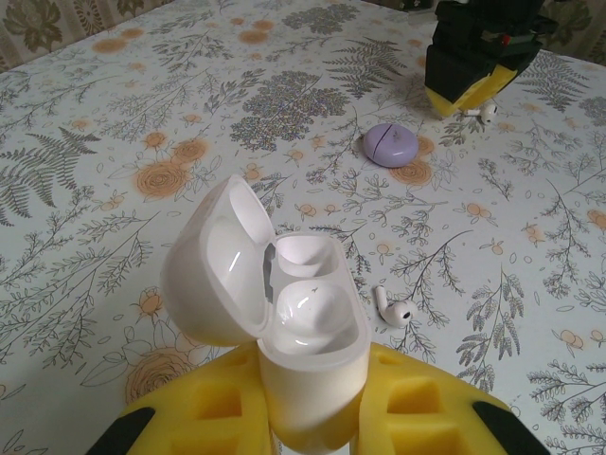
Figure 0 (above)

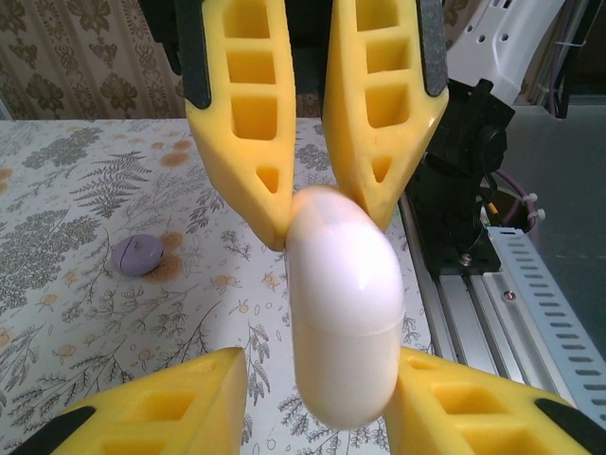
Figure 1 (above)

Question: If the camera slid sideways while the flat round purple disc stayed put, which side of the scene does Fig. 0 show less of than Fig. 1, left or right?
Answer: right

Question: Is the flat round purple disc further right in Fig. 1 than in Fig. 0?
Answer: no

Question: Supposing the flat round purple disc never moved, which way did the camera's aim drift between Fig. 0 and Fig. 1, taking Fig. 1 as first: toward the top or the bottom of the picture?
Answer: the bottom

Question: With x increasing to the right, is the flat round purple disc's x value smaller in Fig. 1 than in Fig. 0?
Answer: yes

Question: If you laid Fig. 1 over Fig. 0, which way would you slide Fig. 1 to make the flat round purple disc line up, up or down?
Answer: up

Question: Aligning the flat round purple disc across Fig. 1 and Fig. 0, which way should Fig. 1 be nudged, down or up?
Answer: up

